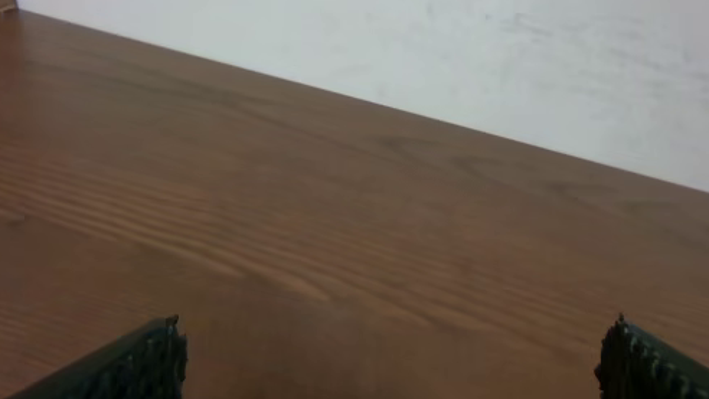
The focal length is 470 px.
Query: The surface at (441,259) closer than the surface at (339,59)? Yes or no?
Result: yes
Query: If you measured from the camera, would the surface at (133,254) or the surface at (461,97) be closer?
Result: the surface at (133,254)
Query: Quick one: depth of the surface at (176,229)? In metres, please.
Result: about 0.36 m
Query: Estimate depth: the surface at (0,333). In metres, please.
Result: about 0.27 m
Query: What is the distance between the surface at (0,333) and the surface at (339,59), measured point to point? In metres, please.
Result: about 0.44 m
